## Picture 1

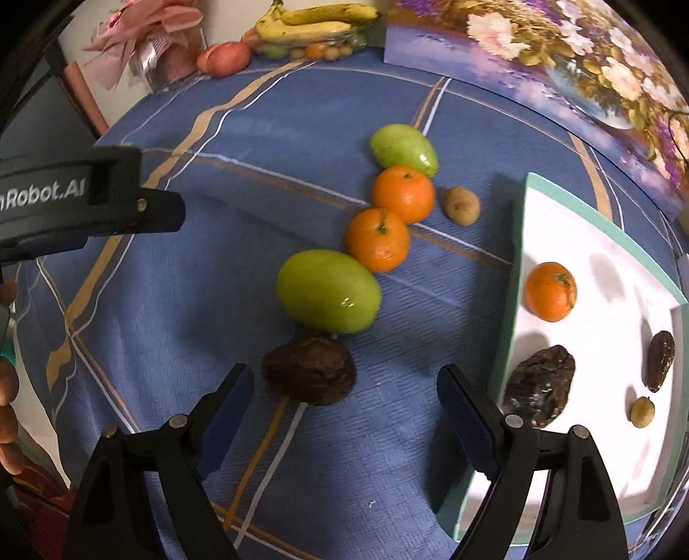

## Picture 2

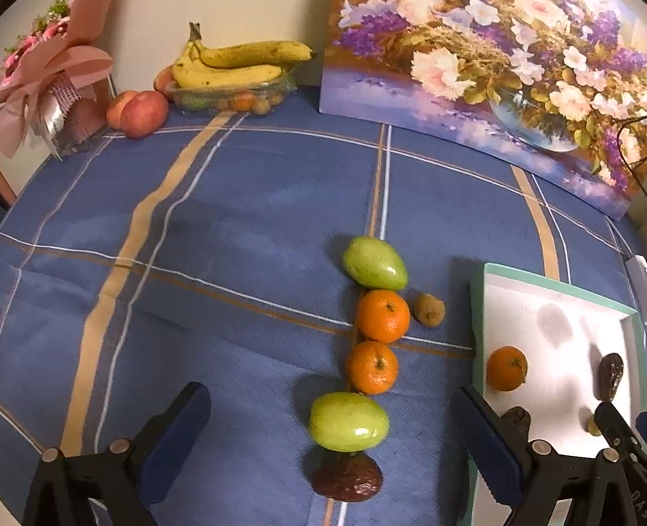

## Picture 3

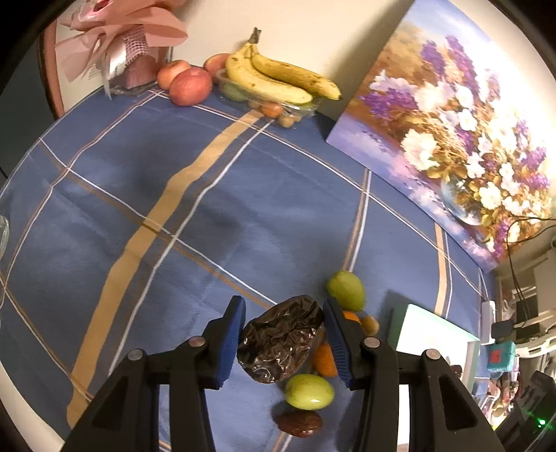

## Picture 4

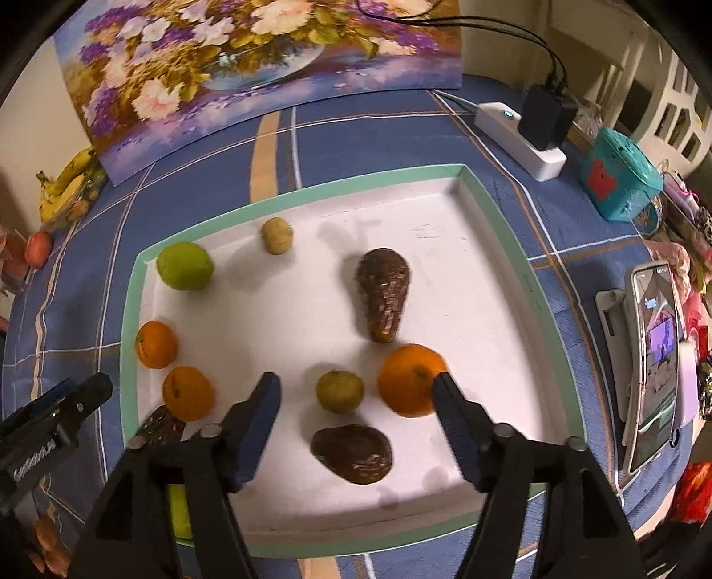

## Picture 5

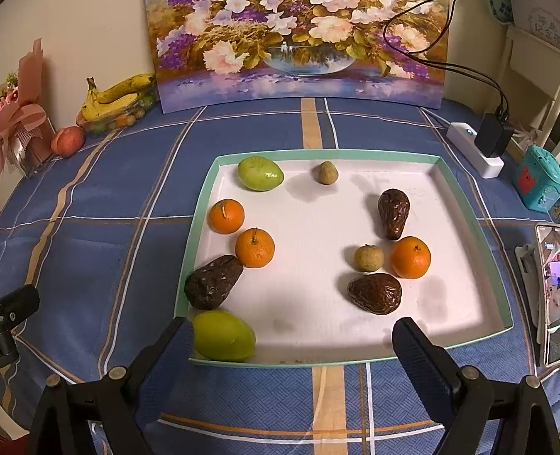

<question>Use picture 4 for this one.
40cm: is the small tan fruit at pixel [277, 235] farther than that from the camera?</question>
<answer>No.</answer>
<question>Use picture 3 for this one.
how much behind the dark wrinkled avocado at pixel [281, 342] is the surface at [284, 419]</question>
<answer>6.3cm.</answer>
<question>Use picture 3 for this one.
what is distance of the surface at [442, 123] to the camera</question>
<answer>23.8cm.</answer>
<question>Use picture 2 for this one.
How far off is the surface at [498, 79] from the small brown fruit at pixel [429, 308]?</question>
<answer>32.9cm.</answer>
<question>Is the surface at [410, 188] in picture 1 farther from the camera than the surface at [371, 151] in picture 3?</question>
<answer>No.</answer>
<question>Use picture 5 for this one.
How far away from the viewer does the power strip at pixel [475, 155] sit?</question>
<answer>30.5cm.</answer>
